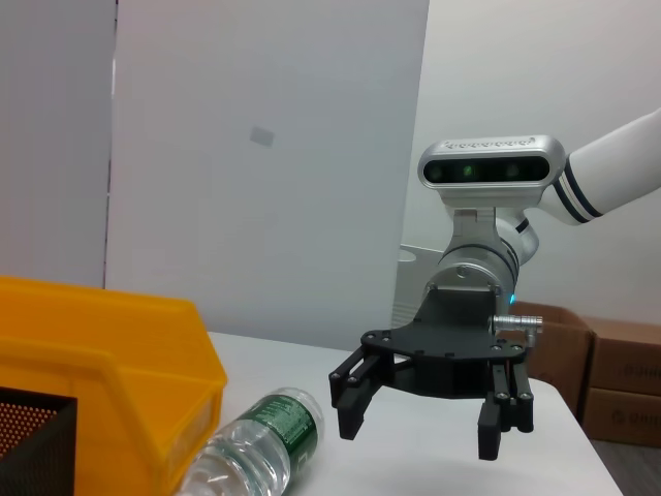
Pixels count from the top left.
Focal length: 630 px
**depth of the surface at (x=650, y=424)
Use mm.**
approximately 2499mm

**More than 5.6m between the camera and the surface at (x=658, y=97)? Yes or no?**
no

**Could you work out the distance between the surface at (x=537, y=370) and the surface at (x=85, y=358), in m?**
approximately 2.393m

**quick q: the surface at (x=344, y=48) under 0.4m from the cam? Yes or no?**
no

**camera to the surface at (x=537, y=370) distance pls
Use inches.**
approximately 98.8in

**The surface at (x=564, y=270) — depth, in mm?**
approximately 2757mm

